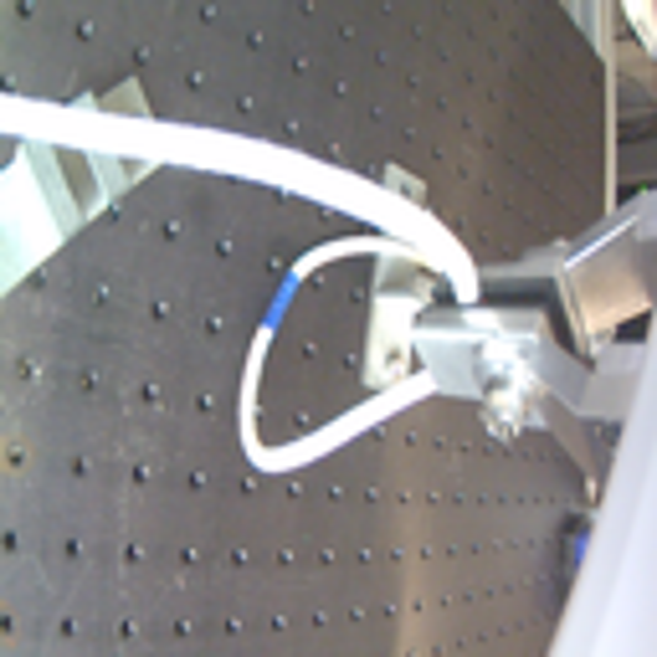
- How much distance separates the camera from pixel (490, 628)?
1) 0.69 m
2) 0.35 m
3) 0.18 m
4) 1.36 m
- 2
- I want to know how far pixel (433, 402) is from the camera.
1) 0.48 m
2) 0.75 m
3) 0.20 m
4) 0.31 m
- 4
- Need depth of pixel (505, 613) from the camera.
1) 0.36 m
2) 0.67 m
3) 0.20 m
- 1
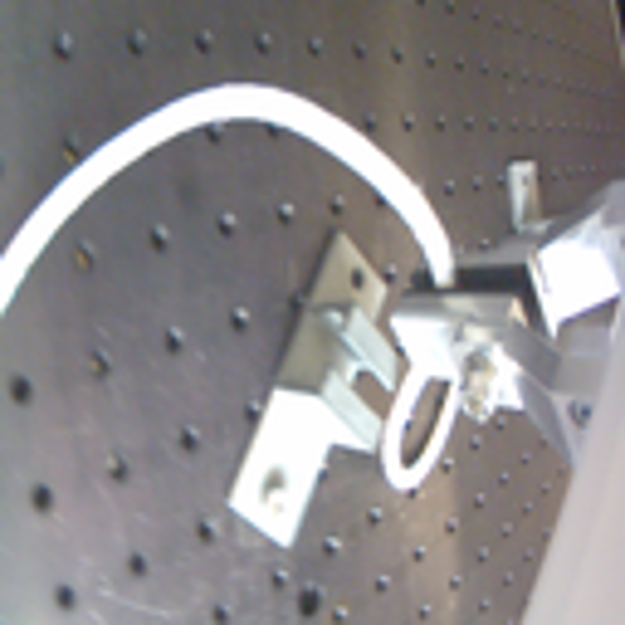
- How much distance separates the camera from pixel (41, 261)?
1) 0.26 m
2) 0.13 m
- 2
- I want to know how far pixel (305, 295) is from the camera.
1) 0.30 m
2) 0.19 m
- 2
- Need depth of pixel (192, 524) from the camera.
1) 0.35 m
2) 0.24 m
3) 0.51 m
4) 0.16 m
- 4
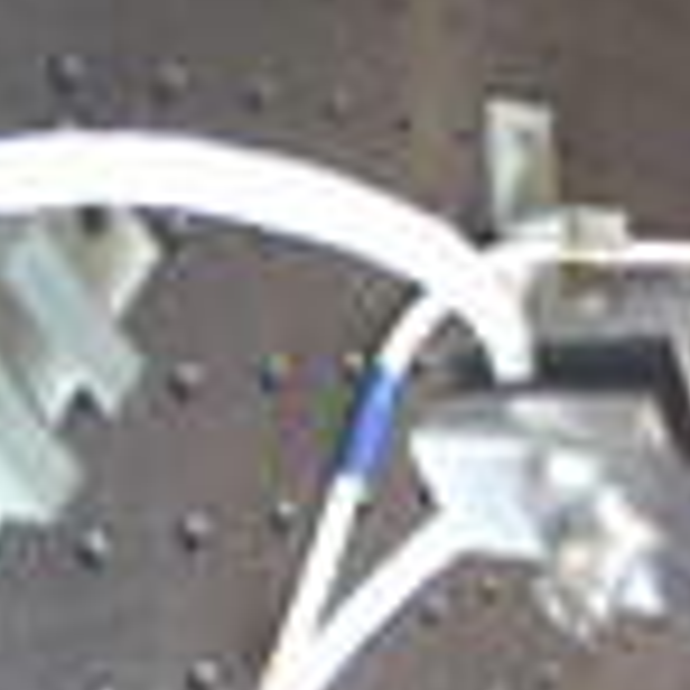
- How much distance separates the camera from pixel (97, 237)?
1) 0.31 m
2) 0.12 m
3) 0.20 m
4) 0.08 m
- 3
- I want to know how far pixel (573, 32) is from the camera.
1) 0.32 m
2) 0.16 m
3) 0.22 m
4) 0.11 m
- 1
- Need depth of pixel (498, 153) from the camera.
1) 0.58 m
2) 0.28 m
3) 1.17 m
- 2
